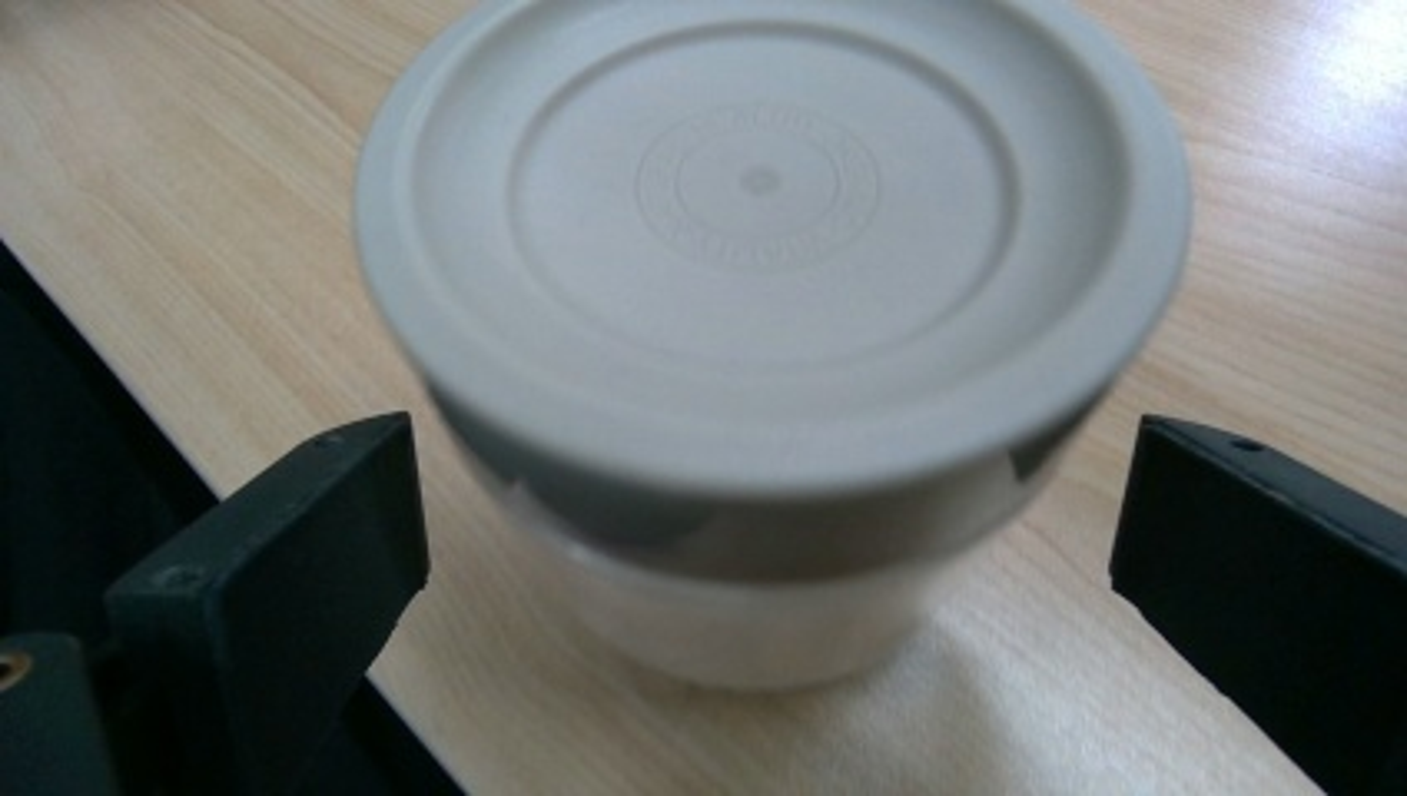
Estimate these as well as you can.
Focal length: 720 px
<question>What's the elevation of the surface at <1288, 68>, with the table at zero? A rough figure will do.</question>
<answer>0 mm</answer>
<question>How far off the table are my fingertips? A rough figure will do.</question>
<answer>33 mm</answer>
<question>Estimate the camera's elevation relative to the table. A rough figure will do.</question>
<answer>132 mm</answer>
